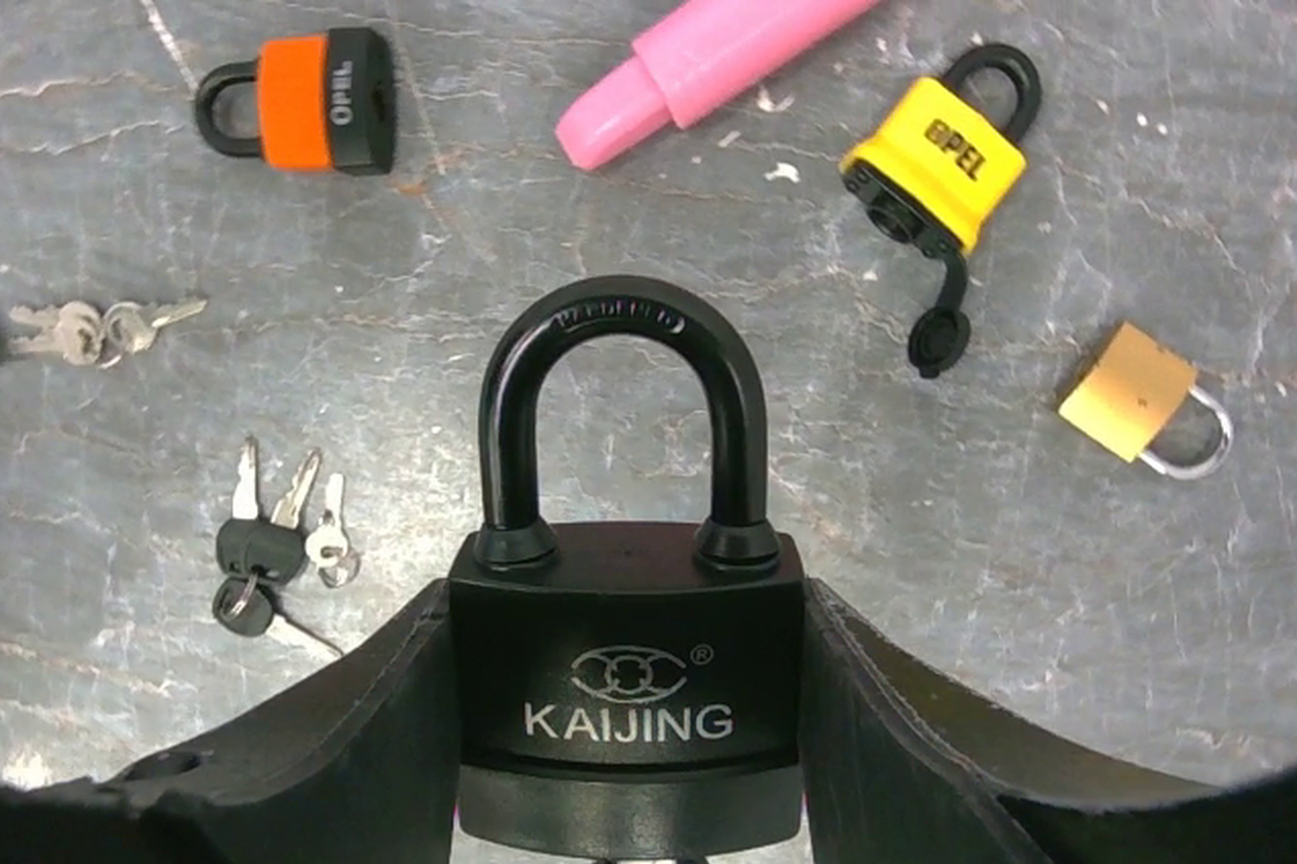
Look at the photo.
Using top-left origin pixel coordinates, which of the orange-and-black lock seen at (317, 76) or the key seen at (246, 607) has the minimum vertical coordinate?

The orange-and-black lock

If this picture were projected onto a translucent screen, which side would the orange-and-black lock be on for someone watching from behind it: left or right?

Right

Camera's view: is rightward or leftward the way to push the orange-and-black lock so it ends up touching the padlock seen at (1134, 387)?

Rightward

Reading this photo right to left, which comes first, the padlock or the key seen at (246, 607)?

The padlock

